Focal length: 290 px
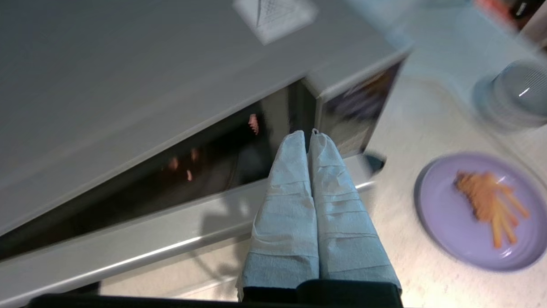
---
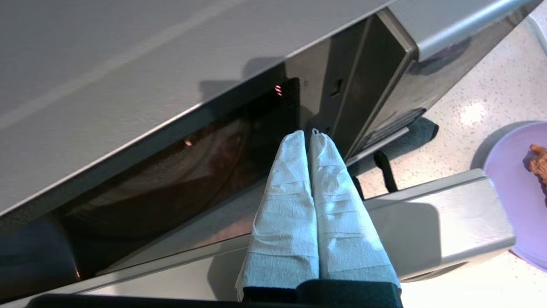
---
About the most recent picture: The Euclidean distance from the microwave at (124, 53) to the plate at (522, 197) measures 47.8 cm.
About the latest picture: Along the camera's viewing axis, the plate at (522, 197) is 37.5 cm out.
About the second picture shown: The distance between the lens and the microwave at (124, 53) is 14.2 cm.
